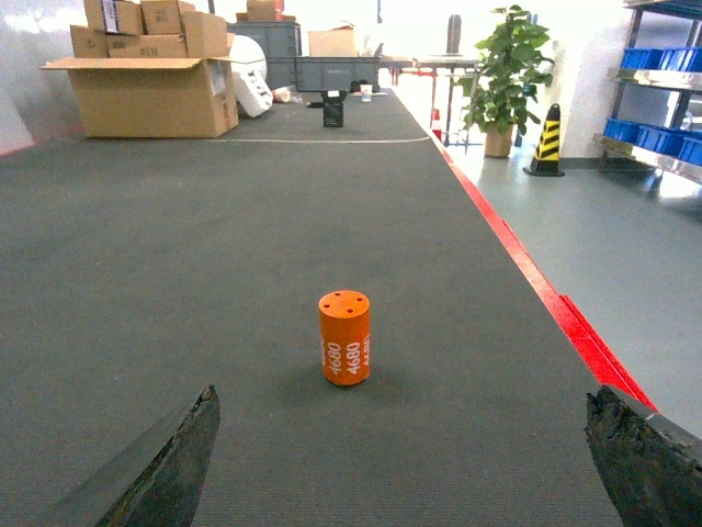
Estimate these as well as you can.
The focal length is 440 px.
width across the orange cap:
4.2 cm
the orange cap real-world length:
8.7 cm
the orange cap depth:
37.4 cm
